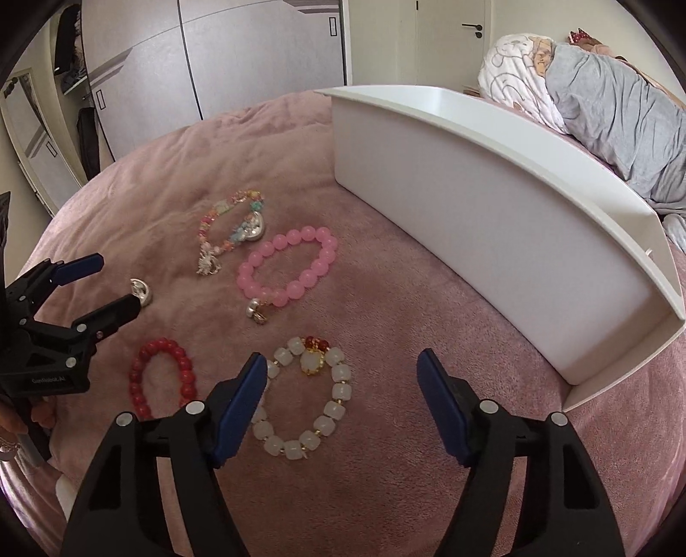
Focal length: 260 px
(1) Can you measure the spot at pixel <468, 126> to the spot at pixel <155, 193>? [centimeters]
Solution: 39.5 centimetres
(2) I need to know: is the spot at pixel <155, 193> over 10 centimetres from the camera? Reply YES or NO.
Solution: YES
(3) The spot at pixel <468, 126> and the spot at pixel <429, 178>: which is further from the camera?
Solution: the spot at pixel <468, 126>
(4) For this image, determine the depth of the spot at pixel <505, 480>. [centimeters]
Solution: 4.1 centimetres
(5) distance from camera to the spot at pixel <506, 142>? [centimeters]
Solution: 21.1 centimetres
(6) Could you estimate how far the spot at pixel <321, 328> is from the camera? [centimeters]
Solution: 15.6 centimetres
